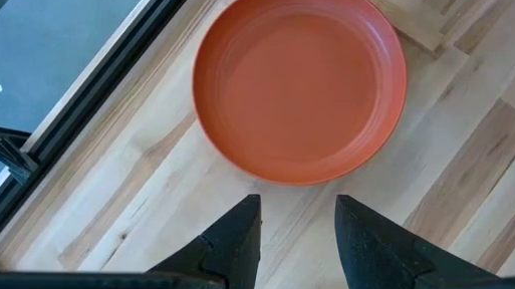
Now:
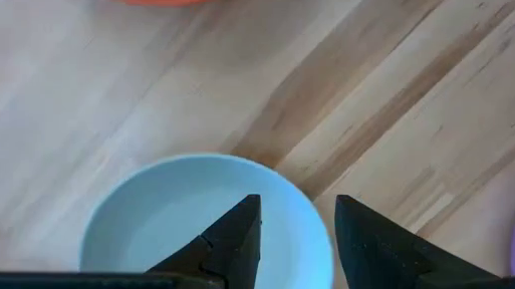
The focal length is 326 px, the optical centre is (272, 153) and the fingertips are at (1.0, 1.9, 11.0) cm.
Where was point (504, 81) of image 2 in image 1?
out of view
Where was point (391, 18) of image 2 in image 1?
[481, 168]
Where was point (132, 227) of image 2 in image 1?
out of view
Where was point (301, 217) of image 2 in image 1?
out of view
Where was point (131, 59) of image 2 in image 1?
[280, 222]
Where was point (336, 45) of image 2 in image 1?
[441, 193]
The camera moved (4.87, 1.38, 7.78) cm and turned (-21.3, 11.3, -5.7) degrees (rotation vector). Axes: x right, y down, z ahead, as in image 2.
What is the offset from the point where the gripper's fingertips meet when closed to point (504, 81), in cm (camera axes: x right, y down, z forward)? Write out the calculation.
Match in image 1: out of view, so can't triangulate
Estimated depth: about 26.1 cm
Right of the camera: about 18.9 cm
Down from the camera: about -5.8 cm
Offset = (right, down, depth) - fingertips = (18.9, -5.8, 26.1) - (1.0, 1.9, 11.0) = (17.9, -7.7, 15.1) cm
Would the fingertips close on that exact spot? no
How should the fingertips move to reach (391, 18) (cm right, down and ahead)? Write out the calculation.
Match in image 1: (481, 168)
Lens distortion: small
Corrected for the turn = (481, 168) rotated by (21.3, -11.3, 5.7) degrees = (409, 65)
Disparity in y = 65 - 18 = 47 px
Pixels from centre = 65 - 153 = -88 px
Depth = (focal length * move down - pixels from centre * move ahead) / disparity = (326 * 1.38 - (-88) * 7.78) / 47 = (449.88 - (-684.64)) / 47 = 1134.52 / 47 = 24.1 cm
Right of the camera = (x - centre x) * depth / focal length = (391 - 272) * 24.1 / 326 = 8.8 cm
Down from the camera = (y - centre y) * depth / focal length = (18 - 153) * 24.1 / 326 = -10.0 cm
Offset = (right, down, depth) - fingertips = (8.8, -10.0, 24.1) - (1.0, 1.9, 11.0) = (7.8, -11.9, 13.1) cm
Would the fingertips close on that exact spot? no
